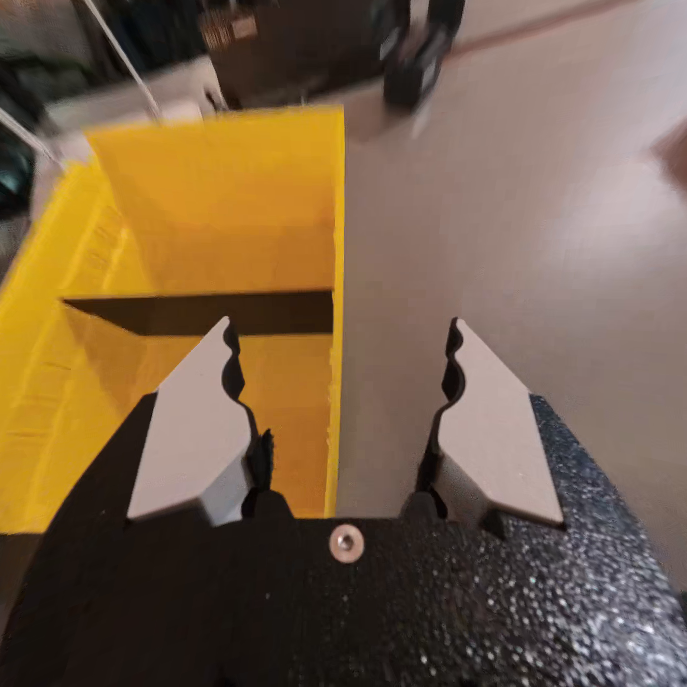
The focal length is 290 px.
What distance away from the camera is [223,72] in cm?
41.8

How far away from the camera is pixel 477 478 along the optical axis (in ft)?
0.210

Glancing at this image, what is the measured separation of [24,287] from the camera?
0.608 feet

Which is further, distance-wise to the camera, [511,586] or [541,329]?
[541,329]

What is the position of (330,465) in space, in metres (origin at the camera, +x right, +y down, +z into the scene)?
(-0.006, 0.055, 0.131)

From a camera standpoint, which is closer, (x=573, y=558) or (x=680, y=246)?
(x=573, y=558)

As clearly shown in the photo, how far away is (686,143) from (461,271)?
0.941 feet

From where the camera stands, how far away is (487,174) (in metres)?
0.315

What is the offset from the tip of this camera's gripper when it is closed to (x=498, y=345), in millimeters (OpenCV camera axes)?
(132, 17, 94)

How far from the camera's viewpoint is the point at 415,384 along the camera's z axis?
0.792ft

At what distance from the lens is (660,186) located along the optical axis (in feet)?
0.940

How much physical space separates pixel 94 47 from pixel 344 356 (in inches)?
80.76

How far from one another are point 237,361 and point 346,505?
0.544 ft

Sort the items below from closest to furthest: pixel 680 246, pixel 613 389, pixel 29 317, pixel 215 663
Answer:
pixel 215 663
pixel 29 317
pixel 613 389
pixel 680 246

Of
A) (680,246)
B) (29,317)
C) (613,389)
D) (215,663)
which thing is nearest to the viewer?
(215,663)

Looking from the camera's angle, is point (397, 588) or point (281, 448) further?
point (281, 448)

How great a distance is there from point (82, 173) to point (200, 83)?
0.321m

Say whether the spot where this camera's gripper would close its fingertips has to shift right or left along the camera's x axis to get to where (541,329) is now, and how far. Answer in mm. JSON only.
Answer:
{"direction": "right", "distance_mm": 170}

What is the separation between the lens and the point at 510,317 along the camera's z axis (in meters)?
0.254

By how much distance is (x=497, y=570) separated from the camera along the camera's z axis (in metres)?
0.047

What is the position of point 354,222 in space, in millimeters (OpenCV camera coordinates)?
(11, -131, 310)

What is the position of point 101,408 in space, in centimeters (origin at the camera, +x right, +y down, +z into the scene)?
(-19.2, 5.2, 22.8)

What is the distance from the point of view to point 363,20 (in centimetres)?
40.3

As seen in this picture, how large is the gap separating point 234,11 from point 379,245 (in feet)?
1.314

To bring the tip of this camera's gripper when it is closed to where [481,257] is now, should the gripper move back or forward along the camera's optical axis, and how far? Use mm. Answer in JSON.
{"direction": "forward", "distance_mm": 126}

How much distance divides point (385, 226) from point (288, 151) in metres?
0.116

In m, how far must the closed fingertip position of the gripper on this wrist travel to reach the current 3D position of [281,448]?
0.135
